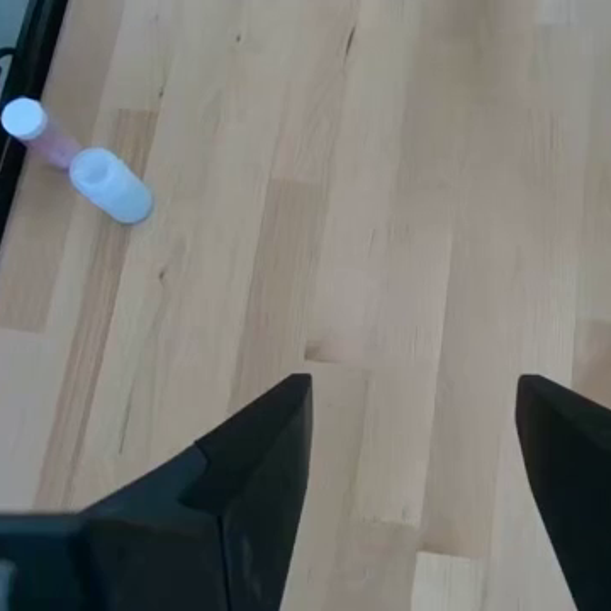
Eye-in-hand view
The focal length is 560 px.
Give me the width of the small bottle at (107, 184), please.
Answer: 0.031 m
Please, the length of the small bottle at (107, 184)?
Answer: 0.061 m
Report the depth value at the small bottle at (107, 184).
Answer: 0.354 m
